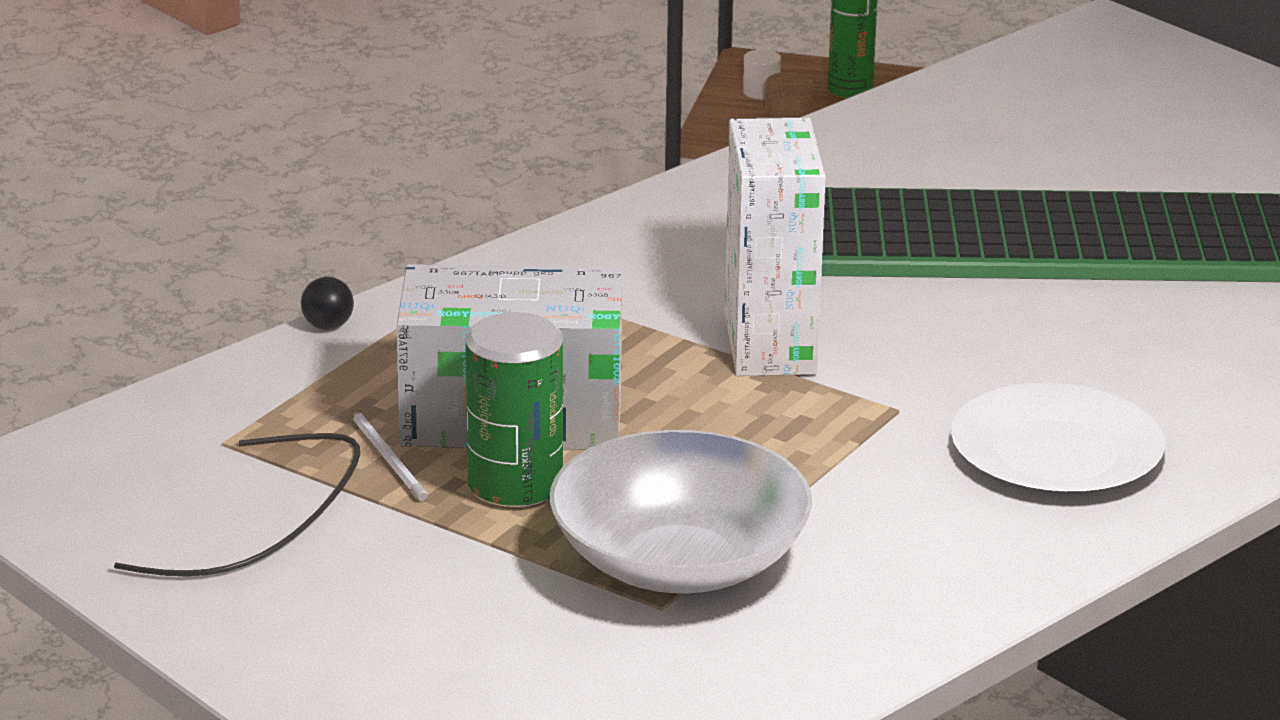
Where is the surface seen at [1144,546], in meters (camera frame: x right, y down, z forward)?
(0.342, 0.126, 2.351)

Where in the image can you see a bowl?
[680, 508]

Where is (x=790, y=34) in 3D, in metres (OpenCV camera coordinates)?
(0.213, -0.460, 4.910)

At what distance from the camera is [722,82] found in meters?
4.073

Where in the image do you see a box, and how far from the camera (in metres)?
[774,246], 2.491 metres

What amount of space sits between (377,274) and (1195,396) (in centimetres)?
188.8

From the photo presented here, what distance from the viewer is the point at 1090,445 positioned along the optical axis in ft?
8.068

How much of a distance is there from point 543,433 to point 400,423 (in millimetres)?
135

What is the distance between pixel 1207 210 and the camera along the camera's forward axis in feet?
9.034

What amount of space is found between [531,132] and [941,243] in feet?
6.462

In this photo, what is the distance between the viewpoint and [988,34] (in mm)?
4918

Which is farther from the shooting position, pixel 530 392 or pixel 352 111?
pixel 352 111

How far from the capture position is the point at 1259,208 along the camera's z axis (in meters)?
2.758

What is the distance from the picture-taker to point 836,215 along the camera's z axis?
2.739 meters

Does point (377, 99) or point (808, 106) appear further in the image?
point (377, 99)

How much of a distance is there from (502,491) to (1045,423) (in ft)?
1.326

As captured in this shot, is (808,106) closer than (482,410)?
No

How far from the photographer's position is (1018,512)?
2.387 metres

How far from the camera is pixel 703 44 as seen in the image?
4.877 metres
